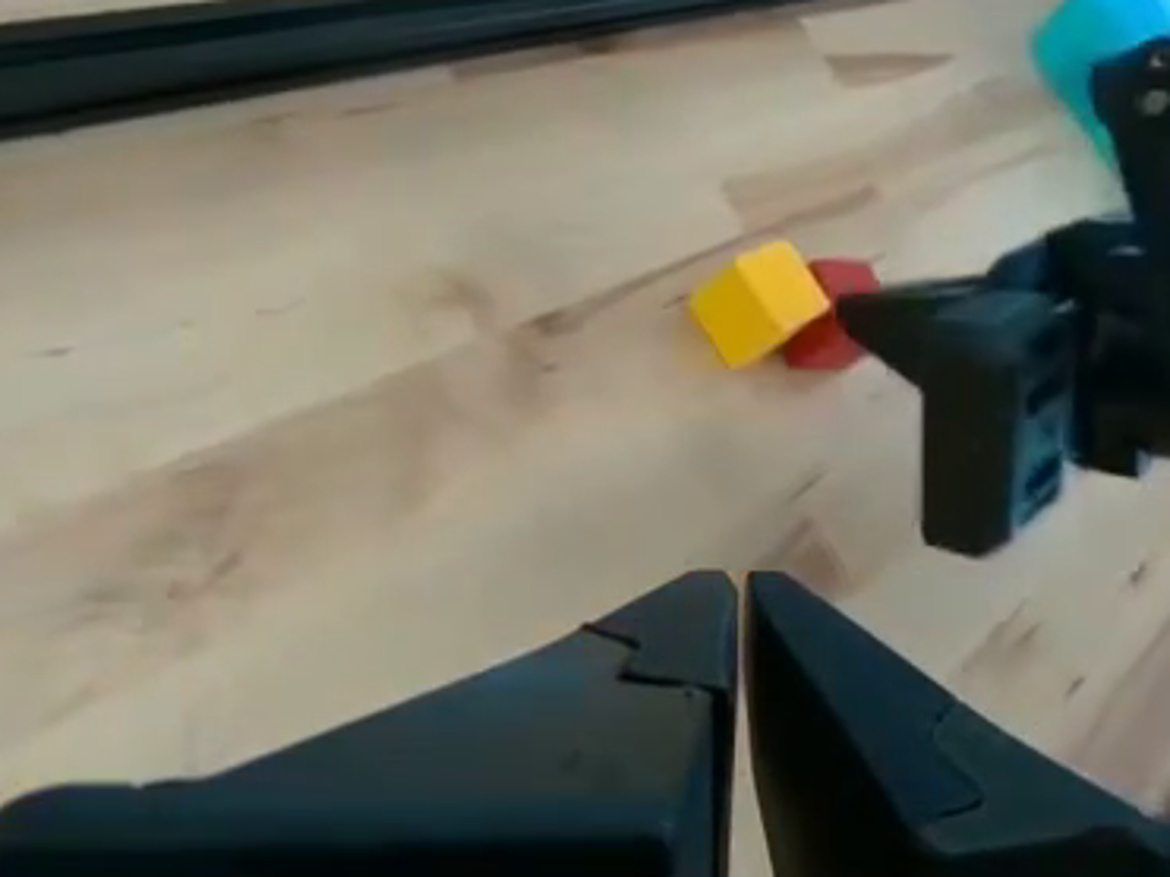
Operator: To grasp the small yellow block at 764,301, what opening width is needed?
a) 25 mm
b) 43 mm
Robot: b)
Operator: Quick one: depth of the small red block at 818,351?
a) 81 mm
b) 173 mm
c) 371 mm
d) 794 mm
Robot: c)
